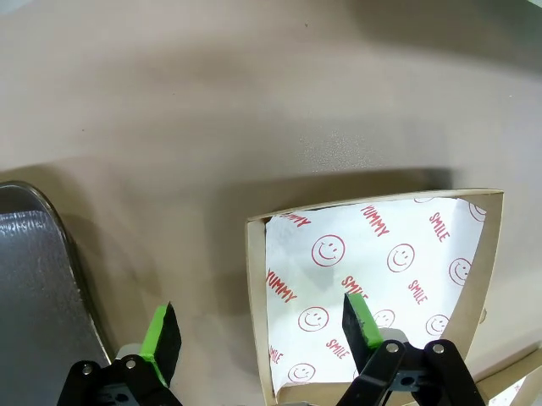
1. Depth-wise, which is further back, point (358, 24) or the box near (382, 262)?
That would be the box near (382, 262).
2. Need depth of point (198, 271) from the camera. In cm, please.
15.9cm or so.
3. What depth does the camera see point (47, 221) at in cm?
13.8cm.
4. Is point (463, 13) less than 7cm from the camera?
No.
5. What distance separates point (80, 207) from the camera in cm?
Estimated at 14.4cm.
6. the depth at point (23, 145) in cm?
Roughly 13.1cm.
